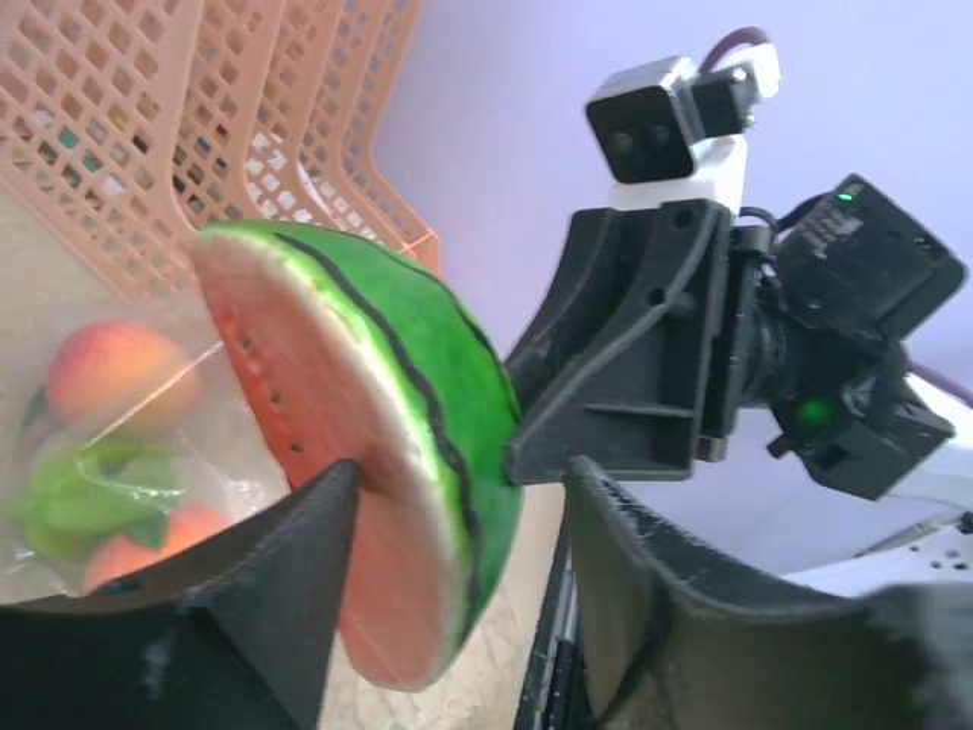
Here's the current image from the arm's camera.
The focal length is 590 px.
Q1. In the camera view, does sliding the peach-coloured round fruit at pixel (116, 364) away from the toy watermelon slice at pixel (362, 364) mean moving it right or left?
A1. left

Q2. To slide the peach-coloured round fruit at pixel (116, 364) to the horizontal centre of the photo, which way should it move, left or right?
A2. right

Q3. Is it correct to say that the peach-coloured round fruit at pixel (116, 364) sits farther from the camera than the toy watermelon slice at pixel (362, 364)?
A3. yes

